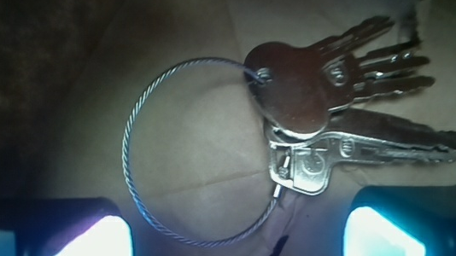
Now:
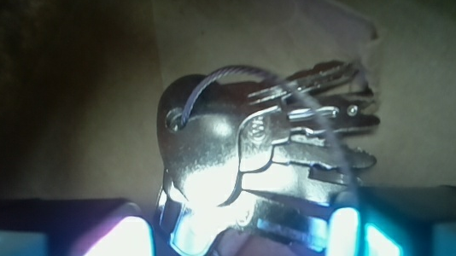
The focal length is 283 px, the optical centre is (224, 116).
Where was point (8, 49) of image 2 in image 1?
[75, 20]
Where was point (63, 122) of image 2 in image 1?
[136, 87]
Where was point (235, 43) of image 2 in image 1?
[301, 8]
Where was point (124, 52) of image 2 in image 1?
[195, 20]
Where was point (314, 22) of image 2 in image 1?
out of view
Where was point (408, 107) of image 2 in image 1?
[444, 52]
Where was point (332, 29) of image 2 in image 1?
out of view
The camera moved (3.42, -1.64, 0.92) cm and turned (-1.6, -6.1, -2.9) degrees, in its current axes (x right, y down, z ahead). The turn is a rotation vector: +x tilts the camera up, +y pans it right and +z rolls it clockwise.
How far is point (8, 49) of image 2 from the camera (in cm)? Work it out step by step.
In image 1: (75, 20)
Lens distortion: too large to triangulate
Depth by eye ~ 9.2 cm
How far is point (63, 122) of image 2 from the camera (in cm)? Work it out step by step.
In image 1: (136, 87)
Lens distortion: small
With the camera's turn undone = (136, 87) rotated by (1.6, 6.1, 2.9) degrees = (170, 76)
Parallax in x = 170 - 63 = 107 px
Pixels from centre = 170 - 224 = -54 px
Depth = (focal length * move right - pixels from centre * move ahead) / parallax = (283 * 3.42 - (-54) * 0.92) / 107 = (967.86 - (-49.68)) / 107 = 1017.54 / 107 = 9.5 cm
